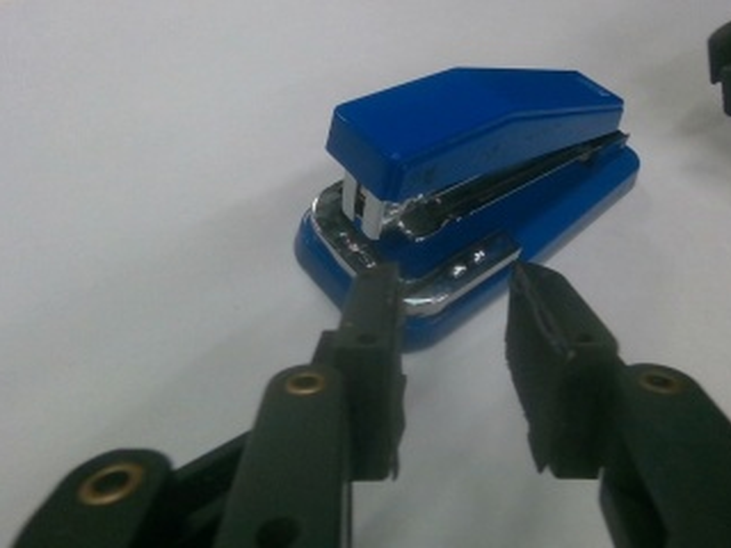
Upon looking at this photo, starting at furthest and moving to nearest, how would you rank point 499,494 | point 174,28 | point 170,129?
point 174,28, point 170,129, point 499,494

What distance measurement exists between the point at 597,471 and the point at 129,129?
18.8 cm

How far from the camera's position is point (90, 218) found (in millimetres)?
161

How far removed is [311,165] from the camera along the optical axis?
184 mm

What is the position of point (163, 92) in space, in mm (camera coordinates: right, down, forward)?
(-80, -72, 204)

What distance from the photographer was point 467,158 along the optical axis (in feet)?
0.392

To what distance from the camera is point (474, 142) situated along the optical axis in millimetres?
117

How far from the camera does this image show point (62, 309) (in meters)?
0.141

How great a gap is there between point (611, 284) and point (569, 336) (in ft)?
0.328

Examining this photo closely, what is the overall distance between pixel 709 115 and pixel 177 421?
266 mm

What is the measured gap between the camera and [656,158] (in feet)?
0.673

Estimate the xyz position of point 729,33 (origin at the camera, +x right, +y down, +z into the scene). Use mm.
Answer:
(147, -98, 187)

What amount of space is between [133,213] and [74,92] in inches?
2.84

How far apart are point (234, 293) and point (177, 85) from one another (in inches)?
4.27

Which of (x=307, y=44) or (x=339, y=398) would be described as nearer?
(x=339, y=398)

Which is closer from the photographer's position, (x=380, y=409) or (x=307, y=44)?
(x=380, y=409)

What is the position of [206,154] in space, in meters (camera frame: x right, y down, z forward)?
(-0.057, -0.043, 0.184)

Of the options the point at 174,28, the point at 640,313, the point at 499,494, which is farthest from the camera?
the point at 174,28

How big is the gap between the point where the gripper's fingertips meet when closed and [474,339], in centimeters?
3.5

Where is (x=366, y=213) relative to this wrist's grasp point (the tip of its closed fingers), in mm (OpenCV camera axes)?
(-19, -22, 6)

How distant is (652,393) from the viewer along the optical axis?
6.4cm

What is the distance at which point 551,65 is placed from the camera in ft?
0.809

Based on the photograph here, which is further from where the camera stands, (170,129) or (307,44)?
(307,44)

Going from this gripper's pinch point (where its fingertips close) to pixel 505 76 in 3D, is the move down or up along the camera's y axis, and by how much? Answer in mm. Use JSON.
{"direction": "up", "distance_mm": 64}

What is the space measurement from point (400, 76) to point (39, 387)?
182mm

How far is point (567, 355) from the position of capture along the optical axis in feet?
0.233

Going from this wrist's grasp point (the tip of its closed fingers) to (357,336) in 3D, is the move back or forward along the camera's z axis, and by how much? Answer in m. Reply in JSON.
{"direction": "back", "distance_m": 0.035}
